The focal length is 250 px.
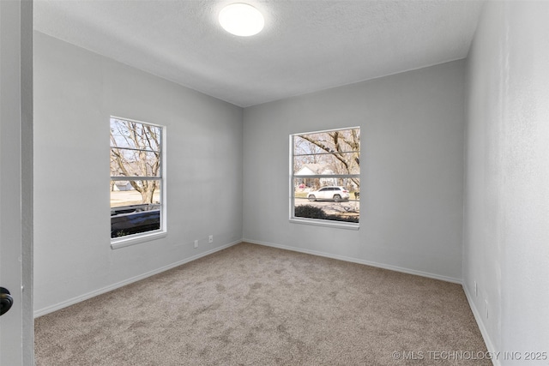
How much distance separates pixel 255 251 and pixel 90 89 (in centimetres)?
320

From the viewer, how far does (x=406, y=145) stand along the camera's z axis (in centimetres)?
336

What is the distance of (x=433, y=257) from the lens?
10.5 ft

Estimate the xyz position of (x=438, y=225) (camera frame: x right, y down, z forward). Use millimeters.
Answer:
(2084, 533, 3148)

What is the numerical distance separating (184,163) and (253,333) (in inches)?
102

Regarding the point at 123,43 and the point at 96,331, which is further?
the point at 123,43

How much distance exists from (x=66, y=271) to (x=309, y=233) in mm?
3188

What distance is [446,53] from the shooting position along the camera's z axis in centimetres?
287

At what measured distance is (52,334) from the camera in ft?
6.74

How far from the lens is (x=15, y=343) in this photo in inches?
24.5

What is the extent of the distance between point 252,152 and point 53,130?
116 inches

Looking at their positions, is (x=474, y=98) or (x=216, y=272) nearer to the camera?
(x=474, y=98)

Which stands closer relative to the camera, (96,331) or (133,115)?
(96,331)

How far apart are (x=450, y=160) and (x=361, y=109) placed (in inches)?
53.4

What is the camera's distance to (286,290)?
113 inches

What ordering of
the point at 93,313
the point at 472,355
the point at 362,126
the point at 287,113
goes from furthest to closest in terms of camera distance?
the point at 287,113 > the point at 362,126 > the point at 93,313 > the point at 472,355

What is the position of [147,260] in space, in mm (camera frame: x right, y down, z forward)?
(-1679, 1024, 3293)

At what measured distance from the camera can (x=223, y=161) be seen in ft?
14.8

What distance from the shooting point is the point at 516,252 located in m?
1.38

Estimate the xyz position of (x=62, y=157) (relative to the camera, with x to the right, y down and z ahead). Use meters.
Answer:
(-2.14, -0.26, 2.51)

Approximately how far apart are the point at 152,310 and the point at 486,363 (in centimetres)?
278

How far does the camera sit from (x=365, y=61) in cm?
306

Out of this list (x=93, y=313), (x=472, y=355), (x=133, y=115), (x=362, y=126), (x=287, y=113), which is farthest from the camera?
(x=287, y=113)
